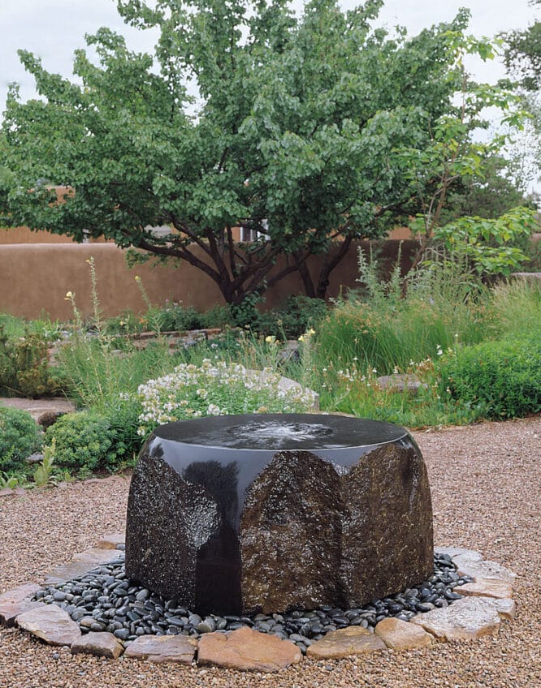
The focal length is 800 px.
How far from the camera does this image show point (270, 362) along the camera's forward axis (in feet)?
23.1

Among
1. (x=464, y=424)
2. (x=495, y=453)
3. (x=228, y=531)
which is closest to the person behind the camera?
(x=228, y=531)

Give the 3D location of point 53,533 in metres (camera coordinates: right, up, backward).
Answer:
(-1.13, -0.99, -4.16)

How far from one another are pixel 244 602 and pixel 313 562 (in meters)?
0.29

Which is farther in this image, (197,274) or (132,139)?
(197,274)

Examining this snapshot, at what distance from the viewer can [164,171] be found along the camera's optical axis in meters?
9.98

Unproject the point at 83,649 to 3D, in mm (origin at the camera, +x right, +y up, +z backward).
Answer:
(-636, -1040, -2712)

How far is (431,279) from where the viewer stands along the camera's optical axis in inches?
409

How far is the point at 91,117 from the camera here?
10.1 metres

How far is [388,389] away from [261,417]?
401 centimetres

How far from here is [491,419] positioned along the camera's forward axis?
285 inches

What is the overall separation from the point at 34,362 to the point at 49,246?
24.9 ft

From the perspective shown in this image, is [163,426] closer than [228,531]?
No

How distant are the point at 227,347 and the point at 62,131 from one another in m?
3.67

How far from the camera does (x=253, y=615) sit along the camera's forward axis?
9.59ft

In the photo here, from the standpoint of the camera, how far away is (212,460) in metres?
2.97

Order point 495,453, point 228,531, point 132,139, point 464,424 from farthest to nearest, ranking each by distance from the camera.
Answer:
point 132,139 → point 464,424 → point 495,453 → point 228,531

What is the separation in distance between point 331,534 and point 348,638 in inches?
14.2

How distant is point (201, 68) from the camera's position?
10.7 metres

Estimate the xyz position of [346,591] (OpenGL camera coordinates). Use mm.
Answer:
(282, -919, -2975)

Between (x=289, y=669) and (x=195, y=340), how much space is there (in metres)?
8.55

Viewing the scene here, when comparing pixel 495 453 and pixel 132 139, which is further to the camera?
pixel 132 139

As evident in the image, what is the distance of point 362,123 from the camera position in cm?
1204
